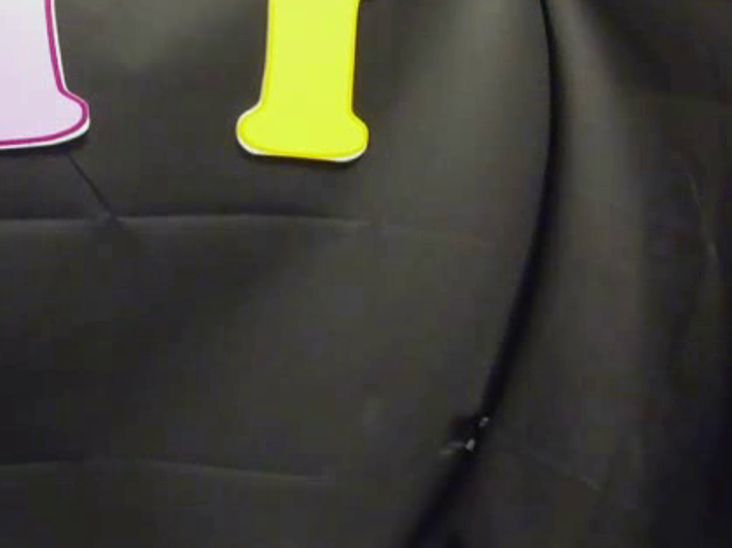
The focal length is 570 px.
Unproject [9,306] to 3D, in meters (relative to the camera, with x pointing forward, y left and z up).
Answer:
(0.487, 0.349, -0.029)

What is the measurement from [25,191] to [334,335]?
1.245 ft

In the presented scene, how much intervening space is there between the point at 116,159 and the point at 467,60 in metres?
0.436

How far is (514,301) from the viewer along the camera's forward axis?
771mm

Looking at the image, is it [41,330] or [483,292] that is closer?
[41,330]

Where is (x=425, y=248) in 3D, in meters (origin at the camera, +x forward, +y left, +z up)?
(0.684, -0.072, 0.035)

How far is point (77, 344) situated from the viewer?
1.736 ft

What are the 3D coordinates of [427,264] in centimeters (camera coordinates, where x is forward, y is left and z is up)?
(69.1, -7.5, 1.5)

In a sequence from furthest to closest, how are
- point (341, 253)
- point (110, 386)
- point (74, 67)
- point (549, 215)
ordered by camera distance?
point (549, 215), point (341, 253), point (110, 386), point (74, 67)

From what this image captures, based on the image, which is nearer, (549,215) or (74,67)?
(74,67)

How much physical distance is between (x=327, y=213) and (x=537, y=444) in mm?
439

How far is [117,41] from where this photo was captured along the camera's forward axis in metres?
0.479

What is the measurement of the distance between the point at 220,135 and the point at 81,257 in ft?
0.655

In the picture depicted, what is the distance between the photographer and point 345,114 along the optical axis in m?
0.602

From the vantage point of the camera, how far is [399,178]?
25.48 inches

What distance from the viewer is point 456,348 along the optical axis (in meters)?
0.748

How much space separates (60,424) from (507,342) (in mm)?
595

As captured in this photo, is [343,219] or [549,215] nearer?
[343,219]

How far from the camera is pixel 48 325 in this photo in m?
0.510

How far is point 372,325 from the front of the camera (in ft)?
2.226

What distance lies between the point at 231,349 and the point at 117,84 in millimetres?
340

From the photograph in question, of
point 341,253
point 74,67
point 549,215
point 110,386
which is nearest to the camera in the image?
point 74,67

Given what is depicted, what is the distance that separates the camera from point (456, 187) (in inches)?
26.88
